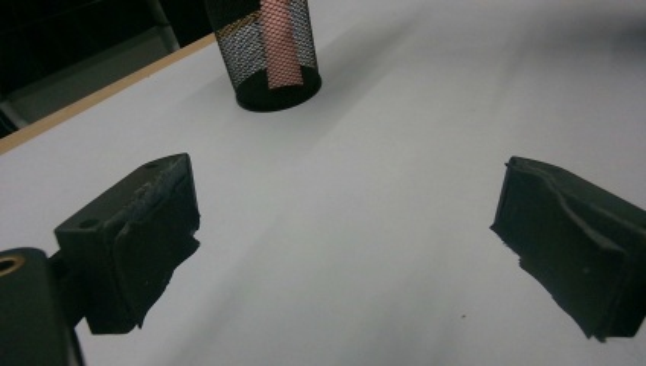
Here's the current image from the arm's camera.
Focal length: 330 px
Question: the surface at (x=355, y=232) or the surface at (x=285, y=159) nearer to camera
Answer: the surface at (x=355, y=232)

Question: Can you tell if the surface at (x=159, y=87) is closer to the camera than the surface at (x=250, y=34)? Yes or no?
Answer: no

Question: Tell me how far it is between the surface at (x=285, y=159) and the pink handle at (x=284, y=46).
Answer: approx. 9.6 centimetres

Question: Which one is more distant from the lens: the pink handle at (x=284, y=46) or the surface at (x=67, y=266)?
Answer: the pink handle at (x=284, y=46)

